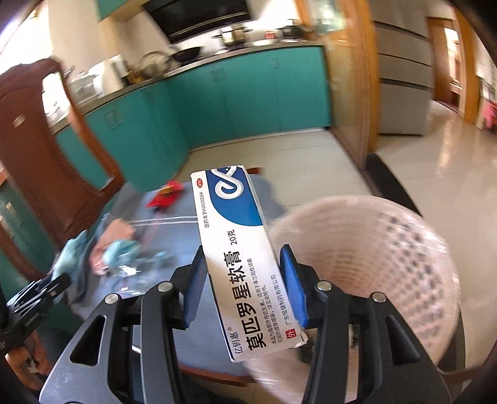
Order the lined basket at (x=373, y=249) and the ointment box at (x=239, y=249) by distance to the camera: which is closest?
the ointment box
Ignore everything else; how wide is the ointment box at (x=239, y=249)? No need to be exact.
That'd be about 4 cm.
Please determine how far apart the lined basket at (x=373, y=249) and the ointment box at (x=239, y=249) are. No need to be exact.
28 cm or so.
